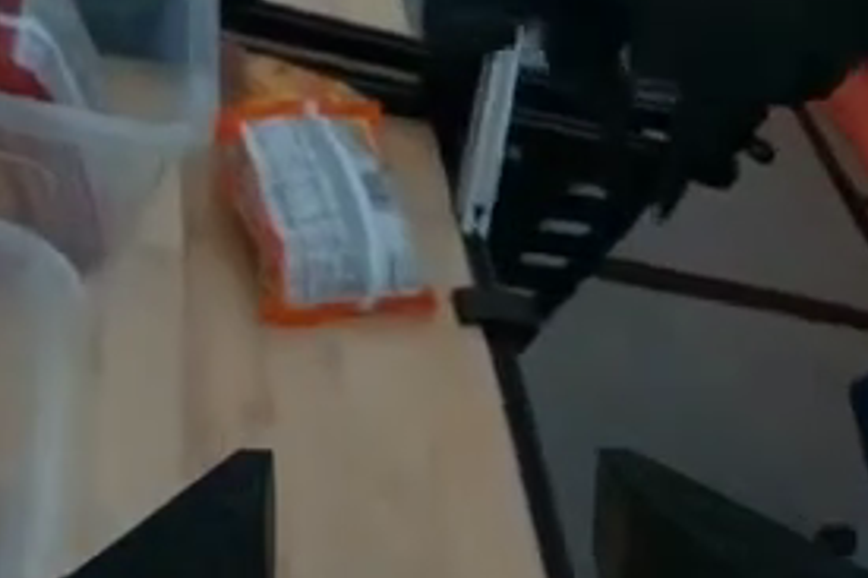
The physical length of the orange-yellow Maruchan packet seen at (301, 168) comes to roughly 137 millimeters.
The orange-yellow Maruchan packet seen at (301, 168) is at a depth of 605 millimeters.
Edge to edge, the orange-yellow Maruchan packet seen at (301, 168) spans 91 millimeters.
